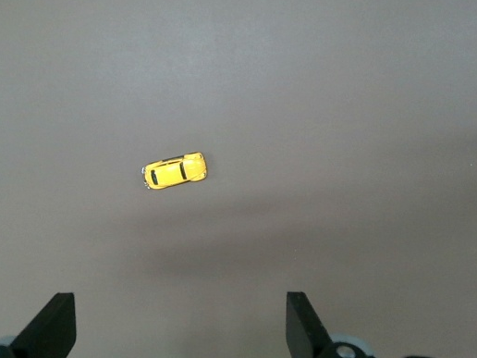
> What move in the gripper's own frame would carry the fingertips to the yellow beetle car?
Left 4.0 cm, up 0.9 cm, forward 43.4 cm.
